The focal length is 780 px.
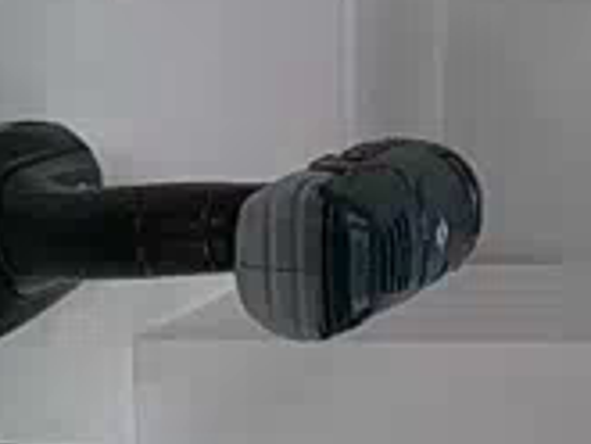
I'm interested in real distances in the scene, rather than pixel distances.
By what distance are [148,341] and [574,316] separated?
0.230 metres

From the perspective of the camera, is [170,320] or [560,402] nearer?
[560,402]

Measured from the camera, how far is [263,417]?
40.1cm

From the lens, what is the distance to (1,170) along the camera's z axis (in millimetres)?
254

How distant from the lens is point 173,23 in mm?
467

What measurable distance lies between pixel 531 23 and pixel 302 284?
2.662 ft

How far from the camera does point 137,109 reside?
1.395ft

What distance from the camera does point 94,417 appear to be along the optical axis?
383mm

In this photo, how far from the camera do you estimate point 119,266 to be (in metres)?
0.246

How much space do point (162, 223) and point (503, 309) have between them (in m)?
0.273

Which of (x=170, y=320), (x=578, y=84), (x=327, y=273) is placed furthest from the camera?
(x=578, y=84)

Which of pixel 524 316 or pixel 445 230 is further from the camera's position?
pixel 524 316

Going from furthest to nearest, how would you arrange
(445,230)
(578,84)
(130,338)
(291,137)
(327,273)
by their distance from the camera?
1. (578,84)
2. (291,137)
3. (130,338)
4. (445,230)
5. (327,273)

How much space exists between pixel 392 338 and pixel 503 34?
637 millimetres

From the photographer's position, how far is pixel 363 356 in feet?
1.267

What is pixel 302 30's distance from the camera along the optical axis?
0.749 m

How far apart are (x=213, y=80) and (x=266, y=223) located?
34.6 cm

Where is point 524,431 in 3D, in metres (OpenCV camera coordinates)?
(0.112, 0.104, 0.368)

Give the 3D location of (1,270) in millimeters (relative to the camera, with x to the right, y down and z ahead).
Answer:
(-85, 14, 253)

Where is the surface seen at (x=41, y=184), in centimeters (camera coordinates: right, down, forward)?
(-7.6, -1.2, 25.9)

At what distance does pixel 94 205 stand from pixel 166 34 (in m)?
0.236

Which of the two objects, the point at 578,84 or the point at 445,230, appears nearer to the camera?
the point at 445,230

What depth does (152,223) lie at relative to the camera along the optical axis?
243mm
